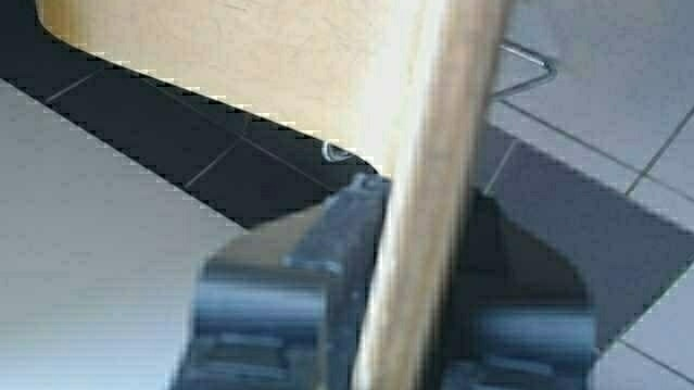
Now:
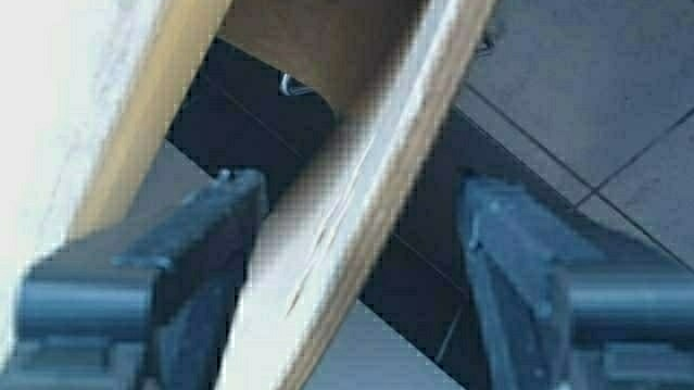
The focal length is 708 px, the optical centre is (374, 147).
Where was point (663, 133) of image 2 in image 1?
out of view
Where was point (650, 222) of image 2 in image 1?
out of view
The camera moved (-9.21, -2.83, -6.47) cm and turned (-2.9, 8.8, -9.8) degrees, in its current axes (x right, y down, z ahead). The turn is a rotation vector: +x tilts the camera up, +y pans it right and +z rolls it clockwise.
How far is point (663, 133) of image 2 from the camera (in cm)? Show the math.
Same point in image 1: out of view, so can't triangulate
Depth ≈ 93.1 cm
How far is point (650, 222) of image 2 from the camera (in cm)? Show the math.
Same point in image 1: out of view, so can't triangulate
Depth ≈ 100.6 cm
